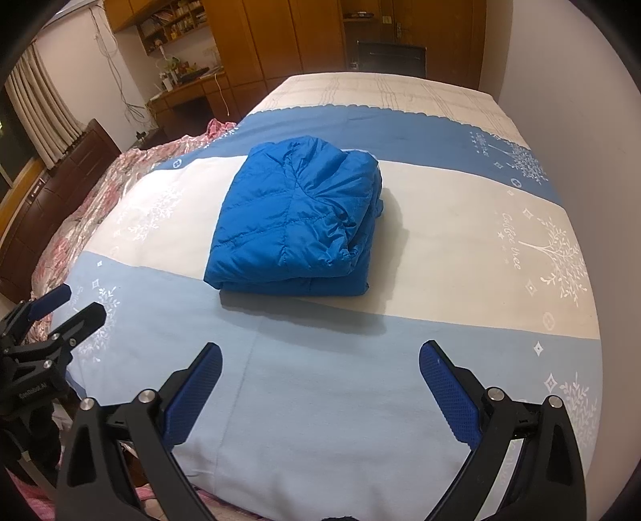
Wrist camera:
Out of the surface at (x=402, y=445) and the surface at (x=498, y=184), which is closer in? surface at (x=402, y=445)
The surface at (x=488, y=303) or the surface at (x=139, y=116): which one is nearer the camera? surface at (x=488, y=303)
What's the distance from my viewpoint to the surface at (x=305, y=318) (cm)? 33.0
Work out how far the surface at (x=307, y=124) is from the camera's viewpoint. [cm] 58.0
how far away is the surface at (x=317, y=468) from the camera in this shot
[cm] 22.5
